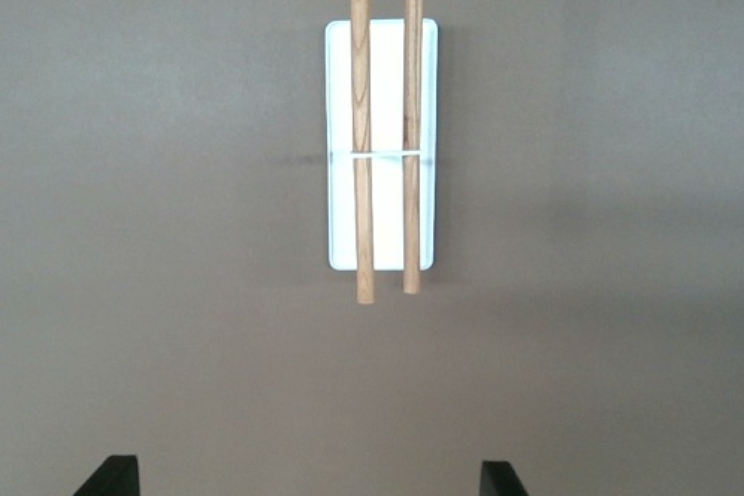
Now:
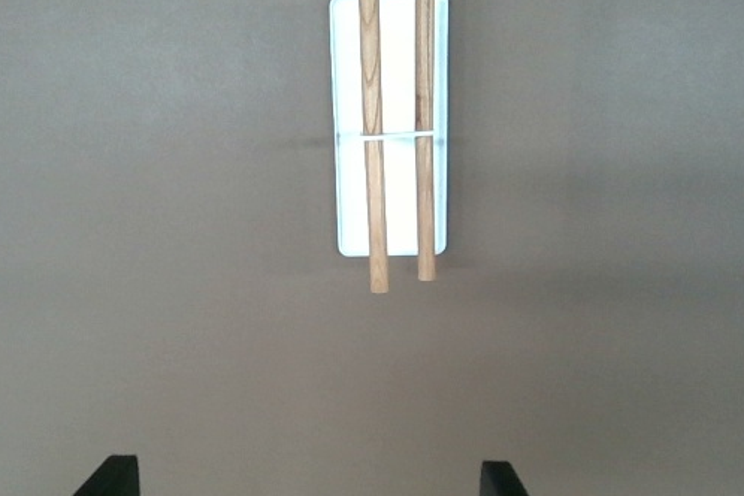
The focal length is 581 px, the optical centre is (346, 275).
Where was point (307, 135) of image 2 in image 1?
[301, 152]
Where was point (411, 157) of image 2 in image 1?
[399, 175]
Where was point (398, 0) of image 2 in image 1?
[388, 27]
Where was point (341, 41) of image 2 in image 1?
[335, 64]
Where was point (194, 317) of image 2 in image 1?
[188, 326]
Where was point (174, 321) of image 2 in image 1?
[168, 330]
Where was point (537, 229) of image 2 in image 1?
[520, 247]
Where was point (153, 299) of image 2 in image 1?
[148, 307]
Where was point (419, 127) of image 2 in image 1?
[406, 147]
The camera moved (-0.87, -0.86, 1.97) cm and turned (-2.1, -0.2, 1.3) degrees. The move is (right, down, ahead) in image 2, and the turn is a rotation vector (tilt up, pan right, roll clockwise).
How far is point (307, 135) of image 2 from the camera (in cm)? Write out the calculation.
Match in image 1: (301, 152)
Lens distortion: small
Corrected for the turn = (301, 152) rotated by (2.1, 0.2, -1.3) degrees = (300, 131)
Disparity in x = 300 - 307 = -7 px, too small to triangulate
Depth by eye ≈ 55.7 cm
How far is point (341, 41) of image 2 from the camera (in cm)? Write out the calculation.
Match in image 1: (335, 64)
Lens distortion: small
Corrected for the turn = (335, 64) rotated by (2.1, 0.2, -1.3) degrees = (332, 40)
Disparity in x = 332 - 341 = -9 px, too small to triangulate
Depth by eye ≈ 52.5 cm
